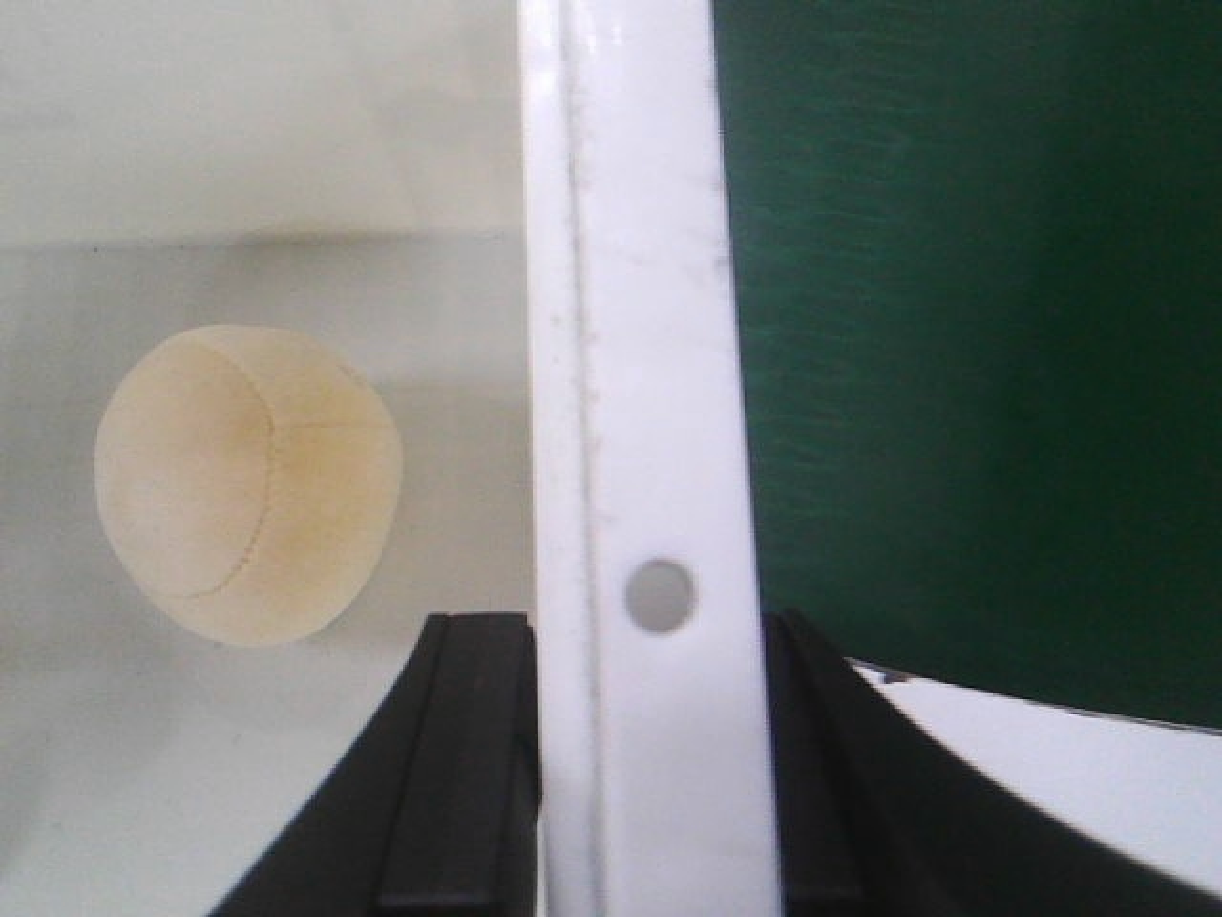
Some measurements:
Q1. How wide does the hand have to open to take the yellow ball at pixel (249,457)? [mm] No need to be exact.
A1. about 83 mm

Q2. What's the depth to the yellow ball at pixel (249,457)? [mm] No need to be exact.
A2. about 241 mm

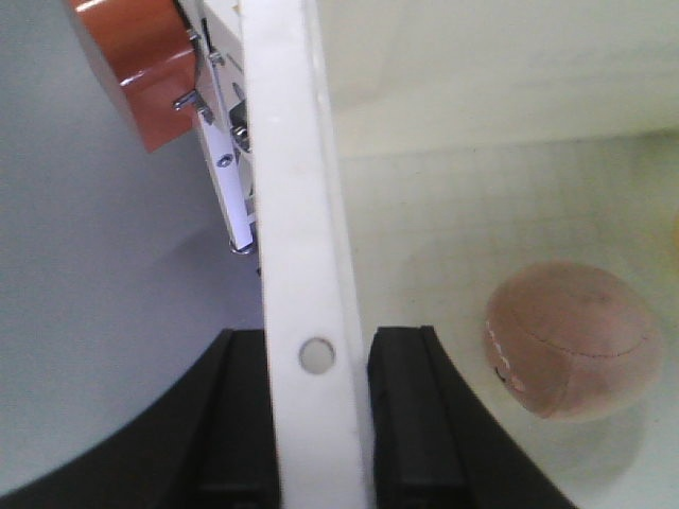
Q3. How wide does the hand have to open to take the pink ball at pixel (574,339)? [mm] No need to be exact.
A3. about 81 mm

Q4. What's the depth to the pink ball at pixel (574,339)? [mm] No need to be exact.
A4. about 257 mm

